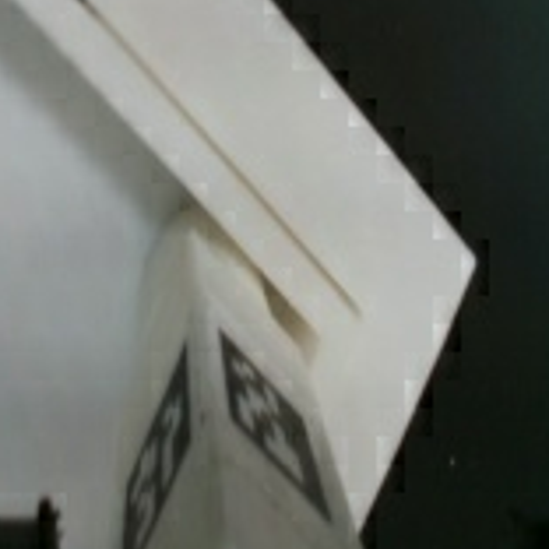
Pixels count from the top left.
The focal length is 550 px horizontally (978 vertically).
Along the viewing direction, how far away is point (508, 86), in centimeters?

15.9

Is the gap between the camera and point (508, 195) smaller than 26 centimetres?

Yes.

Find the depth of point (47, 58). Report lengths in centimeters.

13.4

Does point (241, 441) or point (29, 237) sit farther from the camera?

point (29, 237)

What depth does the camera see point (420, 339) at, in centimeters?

13.6

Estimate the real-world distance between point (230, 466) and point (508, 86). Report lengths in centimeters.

12.0

